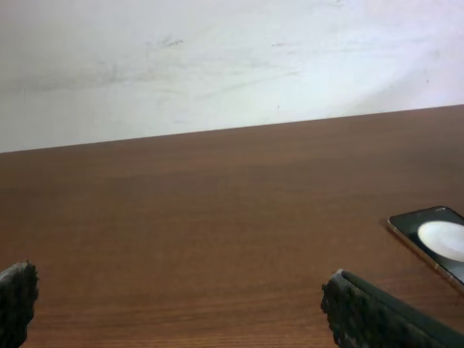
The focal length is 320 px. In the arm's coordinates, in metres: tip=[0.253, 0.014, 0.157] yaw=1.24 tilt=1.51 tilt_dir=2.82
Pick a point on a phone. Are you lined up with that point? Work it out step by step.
Phone: pixel (453, 245)
Spot straight below the gripper: below the picture
Gap right in the picture ~ 0.228 m
Gap up in the picture ~ 0.154 m
Picture right, in the arm's axes = (cos(yaw), sin(yaw)) = (cos(1.24), sin(1.24)) = (0.325, 0.946)
Picture up, in the arm's axes = (-sin(yaw), cos(yaw)) = (-0.946, 0.325)
Move = gap right * picture right + gap up * picture up = 0.228 * (0.325, 0.946) + 0.154 * (-0.946, 0.325) = (-0.072, 0.266) m
New position = tip + move = (0.253, 0.014) + (-0.072, 0.266) = (0.181, 0.280) m
Distance to move = sqrt((-0.072)**2 + 0.266**2) = 0.276 m
Lined up (within 0.02 m)? 0.276 >= 0.02, so no
